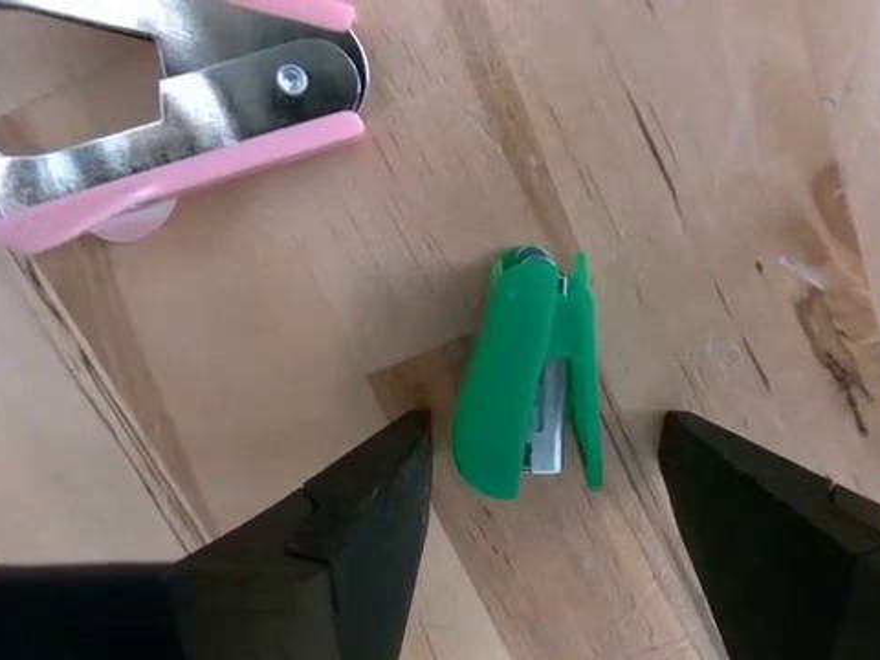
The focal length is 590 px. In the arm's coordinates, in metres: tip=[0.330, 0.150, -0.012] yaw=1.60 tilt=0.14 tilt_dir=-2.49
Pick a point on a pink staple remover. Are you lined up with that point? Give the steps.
Pink staple remover: pixel (169, 92)
Spot straight below the gripper: (559, 431)
Gap right in the image ≈ -0.054 m
Gap up in the image ≈ 0.057 m
Image right, in the arm's axes = (cos(yaw), sin(yaw)) = (cos(1.60), sin(1.60)) = (-0.029, 1.000)
Image up, in the arm's axes = (-sin(yaw), cos(yaw)) = (-1.000, -0.029)
Move = gap right * image right + gap up * image up = -0.054 * (-0.029, 1.000) + 0.057 * (-1.000, -0.029) = (-0.055, -0.056) m
Goal = tip + move = (0.330, 0.150) + (-0.055, -0.056) = (0.275, 0.094) m
Distance to move = sqrt((-0.055)^2 + (-0.056)^2) = 0.078 m
Lined up (within 0.02 m)? 0.078 >= 0.02, so no
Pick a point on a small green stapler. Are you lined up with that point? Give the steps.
Small green stapler: pixel (541, 382)
Spot straight below the gripper: (559, 431)
Gap right in the image ≈ -0.004 m
Gap up in the image ≈ 0.015 m
Image right, in the arm's axes = (cos(yaw), sin(yaw)) = (cos(1.60), sin(1.60)) = (-0.029, 1.000)
Image up, in the arm's axes = (-sin(yaw), cos(yaw)) = (-1.000, -0.029)
Move = gap right * image right + gap up * image up = -0.004 * (-0.029, 1.000) + 0.015 * (-1.000, -0.029) = (-0.015, -0.004) m
Goal = tip + move = (0.330, 0.150) + (-0.015, -0.004) = (0.315, 0.146) m
Distance to move = sqrt((-0.015)^2 + (-0.004)^2) = 0.016 m
Lined up (within 0.02 m)? 0.016 < 0.02, so yes
